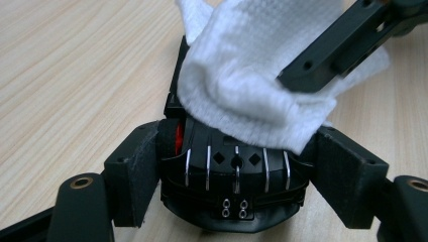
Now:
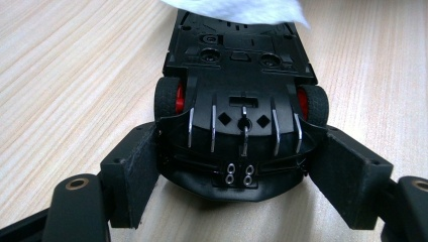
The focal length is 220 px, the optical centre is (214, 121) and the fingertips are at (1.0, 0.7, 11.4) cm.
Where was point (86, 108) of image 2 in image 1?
[79, 128]
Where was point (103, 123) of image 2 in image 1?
[95, 143]
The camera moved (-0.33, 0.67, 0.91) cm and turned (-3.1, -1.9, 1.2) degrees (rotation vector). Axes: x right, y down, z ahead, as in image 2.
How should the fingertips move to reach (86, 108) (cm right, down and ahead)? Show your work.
Match in image 1: (79, 128)
Lens distortion: small
With the camera's turn undone = (79, 128) rotated by (3.1, 1.9, -1.2) degrees = (89, 119)
Shift in y = 119 - 108 = 11 px
Pixels from centre = 119 - 121 = -2 px
Depth = (focal length * move down - pixels from centre * move ahead) / shift = (220 * 0.67 - (-2) * 0.91) / 11 = (147.4 - (-1.82)) / 11 = 149.22 / 11 = 13.6 cm
Right of the camera = (x - centre x) * depth / focal length = (86 - 214) * 13.6 / 220 = -7.9 cm
Down from the camera = (y - centre y) * depth / focal length = (108 - 121) * 13.6 / 220 = -0.8 cm
From the fingertips = (right, down, depth) - fingertips = (-7.9, -0.8, 13.6) - (1.0, 0.7, 11.4) = (-8.9, -1.5, 2.2) cm
Between the fingers? no
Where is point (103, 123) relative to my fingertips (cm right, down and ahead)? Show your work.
Match in image 1: (95, 143)
Lens distortion: small
With the camera's turn undone = (95, 143) rotated by (3.1, 1.9, -1.2) degrees = (105, 133)
Shift in y = 133 - 123 = 10 px
Pixels from centre = 133 - 121 = 12 px
Depth = (focal length * move down - pixels from centre * move ahead) / shift = (220 * 0.67 - 12 * 0.91) / 10 = (147.4 - 10.92) / 10 = 136.48 / 10 = 13.6 cm
Right of the camera = (x - centre x) * depth / focal length = (103 - 214) * 13.6 / 220 = -6.9 cm
Down from the camera = (y - centre y) * depth / focal length = (123 - 121) * 13.6 / 220 = 0.1 cm
From the fingertips = (right, down, depth) - fingertips = (-6.9, 0.1, 13.6) - (1.0, 0.7, 11.4) = (-7.9, -0.6, 2.2) cm
Between the fingers? no
